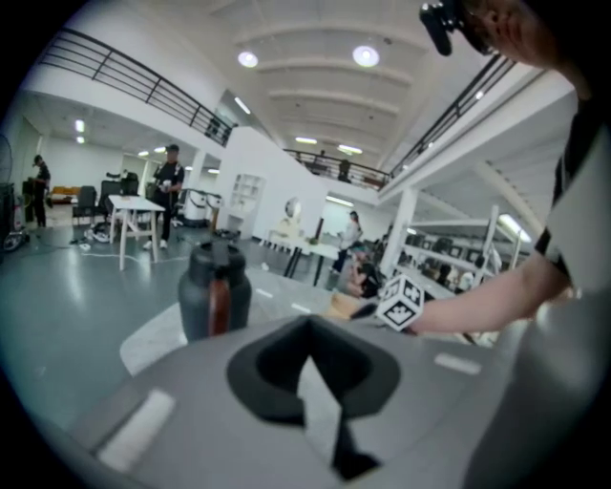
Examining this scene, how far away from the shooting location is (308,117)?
5.603m

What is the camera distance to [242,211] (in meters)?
3.733

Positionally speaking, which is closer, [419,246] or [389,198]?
[419,246]

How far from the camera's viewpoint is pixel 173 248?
6.282 ft

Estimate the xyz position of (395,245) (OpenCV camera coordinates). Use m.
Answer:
(1.825, 0.009, 2.676)

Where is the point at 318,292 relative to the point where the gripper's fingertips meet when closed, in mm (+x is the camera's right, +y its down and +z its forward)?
(44, 165, 530)

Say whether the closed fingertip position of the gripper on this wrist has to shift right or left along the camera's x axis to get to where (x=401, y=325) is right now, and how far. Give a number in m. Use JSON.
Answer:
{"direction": "right", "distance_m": 0.183}

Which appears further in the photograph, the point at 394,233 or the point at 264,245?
the point at 264,245

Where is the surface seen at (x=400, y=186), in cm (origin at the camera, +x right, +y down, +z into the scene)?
(221.5, -139.7, 290.6)

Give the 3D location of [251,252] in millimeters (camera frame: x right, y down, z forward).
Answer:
(-1232, 159, 3055)

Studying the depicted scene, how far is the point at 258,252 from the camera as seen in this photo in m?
3.195

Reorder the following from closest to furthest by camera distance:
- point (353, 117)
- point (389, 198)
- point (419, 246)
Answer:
point (419, 246)
point (389, 198)
point (353, 117)

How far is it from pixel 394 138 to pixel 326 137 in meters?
3.898

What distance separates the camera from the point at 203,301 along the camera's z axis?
175 mm

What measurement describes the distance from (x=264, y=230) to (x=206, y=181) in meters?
4.922

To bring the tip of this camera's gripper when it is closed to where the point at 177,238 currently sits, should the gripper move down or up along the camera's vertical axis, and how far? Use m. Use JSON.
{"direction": "up", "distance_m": 0.199}

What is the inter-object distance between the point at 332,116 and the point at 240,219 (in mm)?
6059

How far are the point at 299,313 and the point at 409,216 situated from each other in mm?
3094

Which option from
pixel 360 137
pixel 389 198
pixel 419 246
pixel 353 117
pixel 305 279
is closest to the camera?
pixel 419 246

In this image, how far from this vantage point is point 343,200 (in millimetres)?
5427

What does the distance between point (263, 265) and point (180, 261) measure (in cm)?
136.3

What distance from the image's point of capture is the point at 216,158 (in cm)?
397.6

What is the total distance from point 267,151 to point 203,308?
479.6 centimetres

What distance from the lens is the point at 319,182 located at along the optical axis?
3.813 meters

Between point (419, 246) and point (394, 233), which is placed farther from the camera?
point (394, 233)

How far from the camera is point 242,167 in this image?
4006 millimetres

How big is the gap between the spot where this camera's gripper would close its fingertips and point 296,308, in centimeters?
40.9
